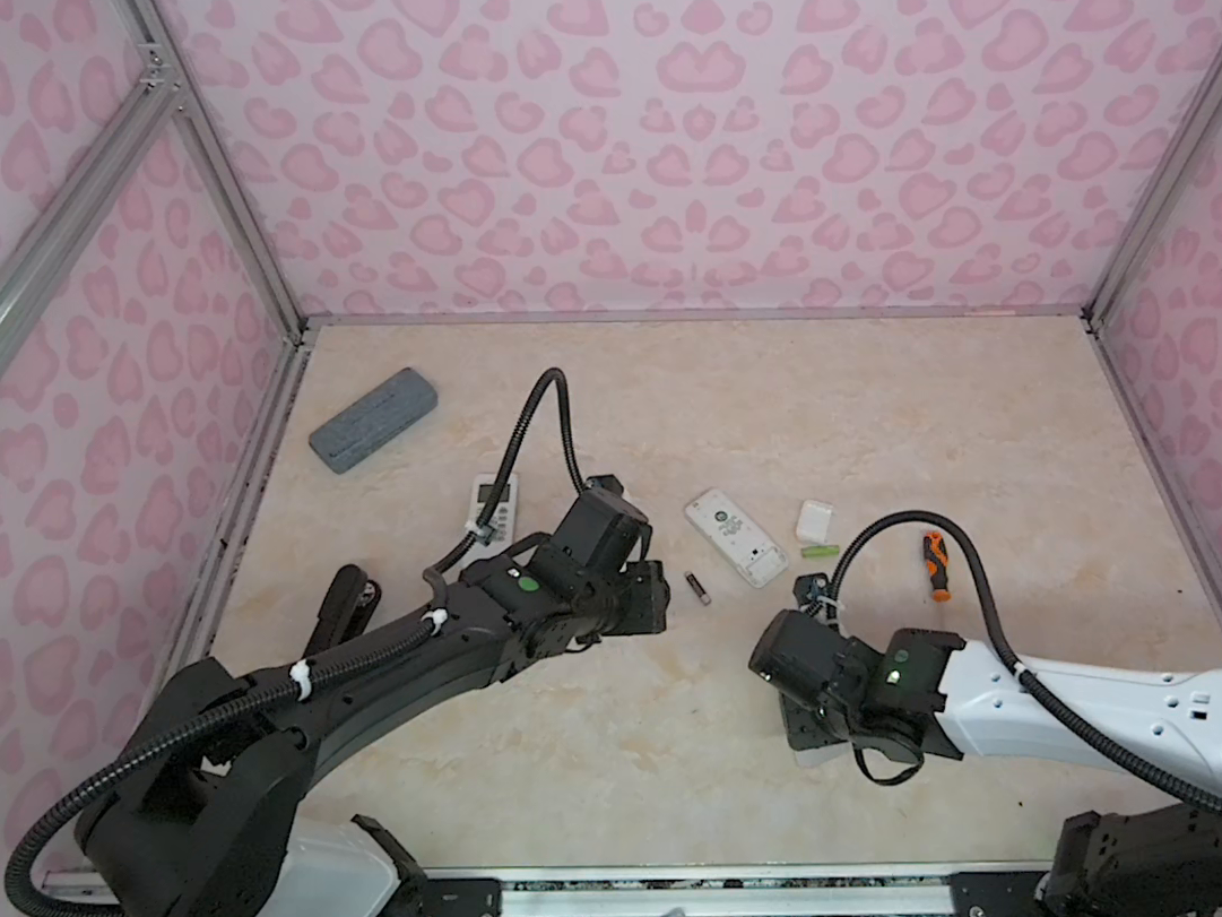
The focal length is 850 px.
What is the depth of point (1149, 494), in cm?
104.0
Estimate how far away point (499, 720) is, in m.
0.866
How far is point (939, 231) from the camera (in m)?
1.169
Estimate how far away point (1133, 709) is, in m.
0.491
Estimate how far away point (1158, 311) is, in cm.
115.4
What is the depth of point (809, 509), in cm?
102.3
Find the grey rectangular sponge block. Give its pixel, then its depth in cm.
(373, 420), 107.4 cm
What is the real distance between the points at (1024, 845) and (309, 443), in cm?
90.6
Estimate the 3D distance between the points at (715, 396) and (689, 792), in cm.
49.9
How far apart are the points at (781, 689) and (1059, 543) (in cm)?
51.4
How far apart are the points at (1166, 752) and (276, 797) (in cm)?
47.3
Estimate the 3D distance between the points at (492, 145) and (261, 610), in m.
0.609
